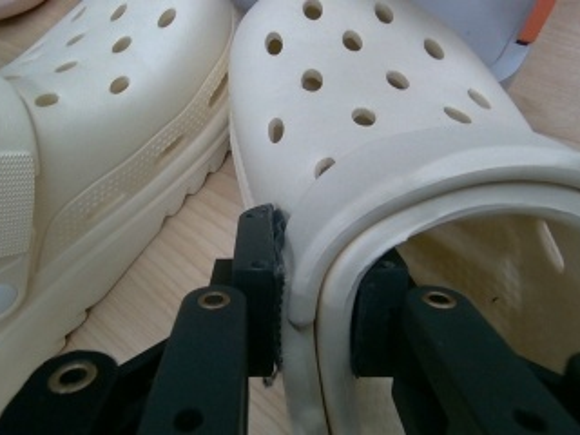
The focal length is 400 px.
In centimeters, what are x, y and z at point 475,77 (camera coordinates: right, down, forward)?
(5.6, -4.3, 12.2)

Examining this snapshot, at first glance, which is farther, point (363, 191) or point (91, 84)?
point (91, 84)

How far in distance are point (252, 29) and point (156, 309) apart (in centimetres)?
13.1

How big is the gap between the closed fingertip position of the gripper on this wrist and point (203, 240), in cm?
9.3

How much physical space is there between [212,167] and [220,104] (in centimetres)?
3.3

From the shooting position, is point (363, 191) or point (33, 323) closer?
point (363, 191)

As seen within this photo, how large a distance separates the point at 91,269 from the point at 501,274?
0.551ft

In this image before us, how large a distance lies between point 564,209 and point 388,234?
0.04 metres

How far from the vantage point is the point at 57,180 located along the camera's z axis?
140mm

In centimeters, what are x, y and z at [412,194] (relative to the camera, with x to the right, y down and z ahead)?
(2.2, -0.4, 7.4)

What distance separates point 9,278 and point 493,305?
17.7 centimetres

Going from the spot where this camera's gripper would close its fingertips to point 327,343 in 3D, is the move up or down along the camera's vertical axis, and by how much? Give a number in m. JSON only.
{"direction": "down", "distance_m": 0.019}

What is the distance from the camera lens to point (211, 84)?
0.577 feet

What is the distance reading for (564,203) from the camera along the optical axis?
78 mm

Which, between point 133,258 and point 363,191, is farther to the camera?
point 133,258

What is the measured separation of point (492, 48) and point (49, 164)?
195mm

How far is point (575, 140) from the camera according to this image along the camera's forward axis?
0.18 meters

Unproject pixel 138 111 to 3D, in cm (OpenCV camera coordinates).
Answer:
(-6.1, -4.3, 15.6)

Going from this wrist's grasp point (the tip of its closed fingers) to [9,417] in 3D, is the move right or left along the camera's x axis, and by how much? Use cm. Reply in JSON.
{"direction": "left", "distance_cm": 3.9}

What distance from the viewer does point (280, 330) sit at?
0.08 meters

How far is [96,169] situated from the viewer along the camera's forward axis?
15.2 centimetres

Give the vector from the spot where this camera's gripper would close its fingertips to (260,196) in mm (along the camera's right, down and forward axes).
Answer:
(-12, -13, 6)

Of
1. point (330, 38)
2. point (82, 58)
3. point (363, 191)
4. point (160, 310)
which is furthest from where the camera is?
point (160, 310)

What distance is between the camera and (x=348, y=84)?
11.4 cm

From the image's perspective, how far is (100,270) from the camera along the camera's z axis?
179 millimetres

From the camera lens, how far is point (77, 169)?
145 mm

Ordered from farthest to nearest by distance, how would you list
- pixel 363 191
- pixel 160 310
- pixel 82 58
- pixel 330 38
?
pixel 160 310 → pixel 82 58 → pixel 330 38 → pixel 363 191
